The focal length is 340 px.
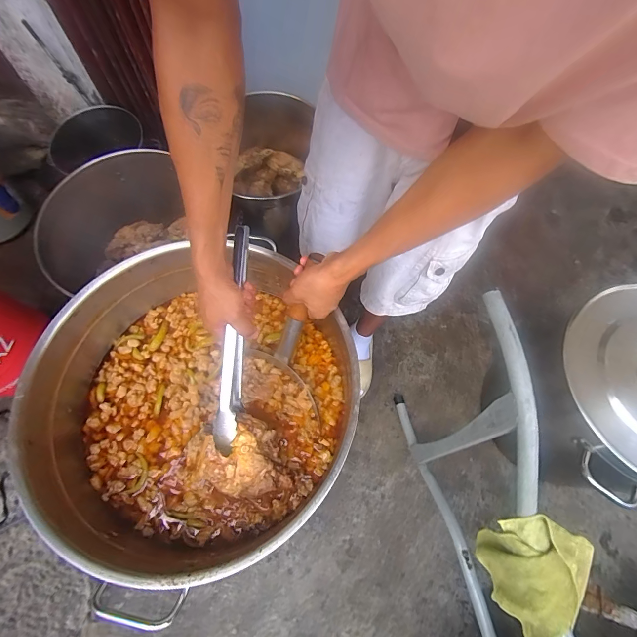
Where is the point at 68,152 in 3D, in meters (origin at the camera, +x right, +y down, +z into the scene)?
(-0.844, -0.559, 1.140)

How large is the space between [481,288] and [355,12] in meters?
1.07

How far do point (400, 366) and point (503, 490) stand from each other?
0.47m

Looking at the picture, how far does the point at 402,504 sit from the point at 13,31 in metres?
2.06

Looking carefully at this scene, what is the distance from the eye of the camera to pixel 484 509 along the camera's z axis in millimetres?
989

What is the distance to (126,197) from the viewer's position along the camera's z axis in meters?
0.98

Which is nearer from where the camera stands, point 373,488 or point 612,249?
point 373,488

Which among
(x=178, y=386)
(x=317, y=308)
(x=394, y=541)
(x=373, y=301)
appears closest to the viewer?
(x=317, y=308)

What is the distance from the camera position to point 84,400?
62.3 cm

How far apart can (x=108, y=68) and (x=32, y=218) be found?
0.70m

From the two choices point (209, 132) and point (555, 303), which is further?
point (555, 303)

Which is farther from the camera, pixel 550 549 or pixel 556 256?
pixel 556 256

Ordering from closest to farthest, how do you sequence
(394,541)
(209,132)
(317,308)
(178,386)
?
(209,132)
(317,308)
(178,386)
(394,541)

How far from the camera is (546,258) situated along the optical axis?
1.31 metres

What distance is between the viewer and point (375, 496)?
1.01 metres

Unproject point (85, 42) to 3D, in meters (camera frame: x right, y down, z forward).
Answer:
(-0.728, -0.864, 1.056)

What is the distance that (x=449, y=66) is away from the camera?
0.24 meters

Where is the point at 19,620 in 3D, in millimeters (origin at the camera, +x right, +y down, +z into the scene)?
(-868, 878, 980)

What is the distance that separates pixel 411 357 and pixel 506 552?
66.5 cm

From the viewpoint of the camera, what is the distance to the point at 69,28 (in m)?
1.02

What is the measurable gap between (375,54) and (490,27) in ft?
1.00

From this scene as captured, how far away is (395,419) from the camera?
3.549 ft

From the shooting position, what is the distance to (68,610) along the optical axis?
38.86 inches
